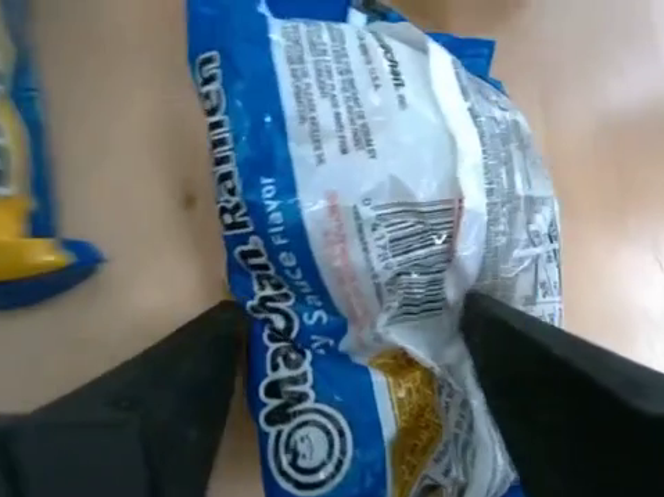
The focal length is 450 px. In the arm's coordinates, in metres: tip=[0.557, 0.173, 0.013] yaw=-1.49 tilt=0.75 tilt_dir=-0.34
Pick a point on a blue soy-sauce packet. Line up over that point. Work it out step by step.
Blue soy-sauce packet: pixel (420, 236)
Where the gripper would land: (353, 326)
Error right in the image: about 0.002 m
Error up in the image: about 0.015 m
Image right, in the arm's axes = (cos(yaw), sin(yaw)) = (cos(-1.49), sin(-1.49)) = (0.081, -0.997)
Image up, in the arm's axes = (-sin(yaw), cos(yaw)) = (0.997, 0.081)
Move = error right * image right + error up * image up = 0.002 * (0.081, -0.997) + 0.015 * (0.997, 0.081) = (0.015, -0.001) m
New position = tip + move = (0.557, 0.173) + (0.015, -0.001) = (0.572, 0.172) m
Distance to move = sqrt(0.015^2 + (-0.001)^2) = 0.015 m
Lined up to begin with (within 0.02 m)? 0.015 < 0.02, so yes
